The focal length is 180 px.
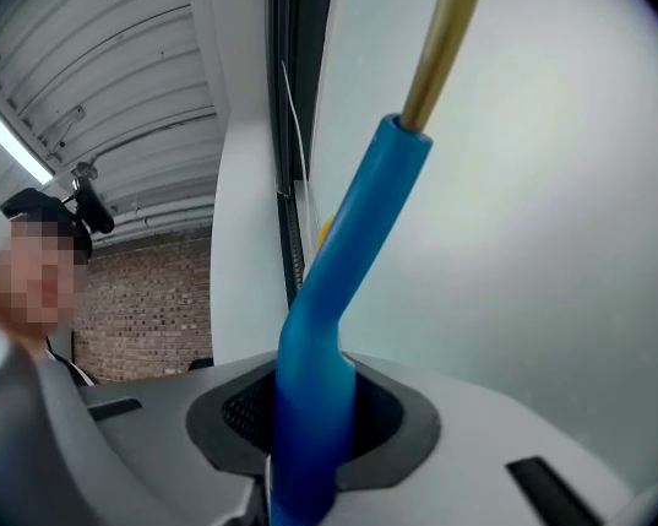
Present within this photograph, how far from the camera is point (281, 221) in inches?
22.67

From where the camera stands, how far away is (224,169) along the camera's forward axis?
2.168ft

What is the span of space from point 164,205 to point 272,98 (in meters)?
1.655

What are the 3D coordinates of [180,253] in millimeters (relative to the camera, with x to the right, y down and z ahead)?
(-1488, -103, 1558)

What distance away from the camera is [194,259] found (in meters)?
1.571

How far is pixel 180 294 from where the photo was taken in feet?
4.736

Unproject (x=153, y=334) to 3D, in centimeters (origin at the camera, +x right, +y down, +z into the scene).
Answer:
(-164.4, 67.0, 127.2)

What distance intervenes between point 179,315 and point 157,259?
663mm

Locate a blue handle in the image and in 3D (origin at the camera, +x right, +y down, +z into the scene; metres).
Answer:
(320, 362), at (-0.003, 0.041, 0.072)

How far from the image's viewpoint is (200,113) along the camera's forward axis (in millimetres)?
950

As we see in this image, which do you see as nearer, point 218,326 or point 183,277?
point 218,326

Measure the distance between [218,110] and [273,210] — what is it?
0.934 meters

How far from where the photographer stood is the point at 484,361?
0.313ft

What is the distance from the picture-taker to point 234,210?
23.93 inches

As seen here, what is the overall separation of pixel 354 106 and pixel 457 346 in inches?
11.99

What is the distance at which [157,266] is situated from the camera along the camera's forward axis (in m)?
1.465

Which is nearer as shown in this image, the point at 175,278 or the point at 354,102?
the point at 354,102

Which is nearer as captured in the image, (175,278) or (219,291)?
(219,291)
